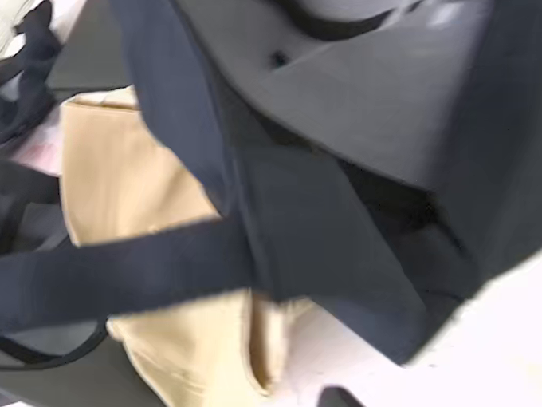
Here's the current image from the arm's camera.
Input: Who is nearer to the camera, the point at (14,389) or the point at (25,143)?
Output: Going with the point at (14,389).
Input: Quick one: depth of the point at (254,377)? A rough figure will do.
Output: About 26 centimeters.
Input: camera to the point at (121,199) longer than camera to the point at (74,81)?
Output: no
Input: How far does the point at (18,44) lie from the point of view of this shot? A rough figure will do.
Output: Depth: 75 centimeters.
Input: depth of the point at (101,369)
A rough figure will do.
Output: Close to 35 centimeters.
